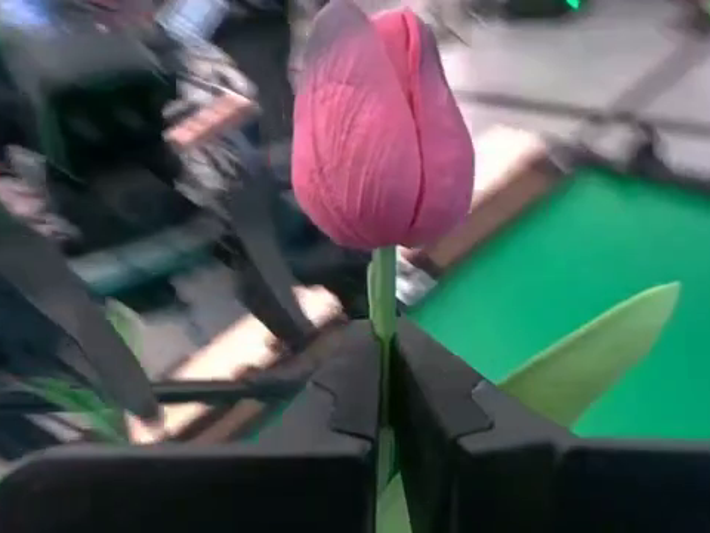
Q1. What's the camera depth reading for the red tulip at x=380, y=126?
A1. approx. 8.8 cm

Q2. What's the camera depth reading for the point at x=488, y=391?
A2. approx. 7.2 cm

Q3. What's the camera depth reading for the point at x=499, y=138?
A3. approx. 81.0 cm

